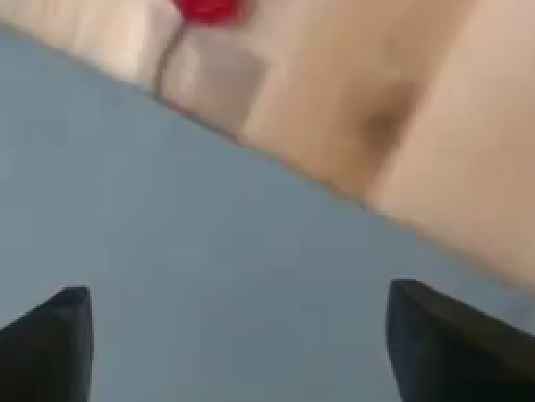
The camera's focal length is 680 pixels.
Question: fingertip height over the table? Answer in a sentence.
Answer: I'd estimate 10.3 centimetres.

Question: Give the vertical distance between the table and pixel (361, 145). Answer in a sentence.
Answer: Its height is 0.0 centimetres.

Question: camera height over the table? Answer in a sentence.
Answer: The camera is at 20.7 centimetres.

